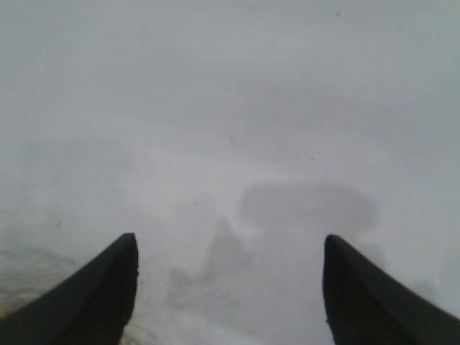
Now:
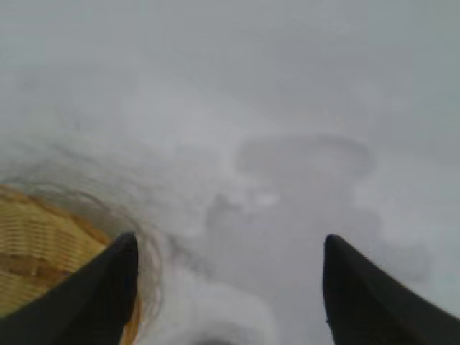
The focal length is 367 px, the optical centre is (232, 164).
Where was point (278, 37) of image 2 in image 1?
[247, 123]
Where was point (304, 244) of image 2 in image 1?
[298, 328]
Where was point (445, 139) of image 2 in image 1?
[419, 204]
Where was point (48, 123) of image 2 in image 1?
[35, 229]
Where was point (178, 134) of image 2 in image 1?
[162, 225]
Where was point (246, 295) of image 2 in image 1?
out of view
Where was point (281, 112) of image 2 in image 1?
[258, 193]
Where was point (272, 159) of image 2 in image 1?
[255, 241]
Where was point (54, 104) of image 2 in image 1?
[41, 209]
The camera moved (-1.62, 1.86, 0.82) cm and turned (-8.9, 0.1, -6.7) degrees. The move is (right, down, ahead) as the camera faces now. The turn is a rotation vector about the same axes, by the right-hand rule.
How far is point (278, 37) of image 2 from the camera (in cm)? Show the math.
Match in image 1: (247, 123)
Lens distortion: small
Corrected for the turn = (247, 123) rotated by (8.9, -0.1, 6.7) degrees = (255, 66)
Parallax in y = 66 - 37 = 29 px
Pixels from centre = 66 - 164 = -98 px
Depth = (focal length * move down - pixels from centre * move ahead) / parallax = (367 * 1.86 - (-98) * 0.82) / 29 = (682.62 - (-80.36)) / 29 = 762.98 / 29 = 26.3 cm
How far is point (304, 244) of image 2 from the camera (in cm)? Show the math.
Match in image 1: (298, 328)
Lens distortion: small
Corrected for the turn = (298, 328) rotated by (8.9, -0.1, 6.7) degrees = (278, 270)
Parallax in x = 278 - 304 = -26 px
Pixels from centre = 278 - 232 = 46 px
Depth = (focal length * move right - pixels from centre * move ahead) / parallax = (367 * (-1.62) - 46 * 0.82) / (-26) = (-594.54 - 37.72) / (-26) = -632.26 / (-26) = 24.3 cm
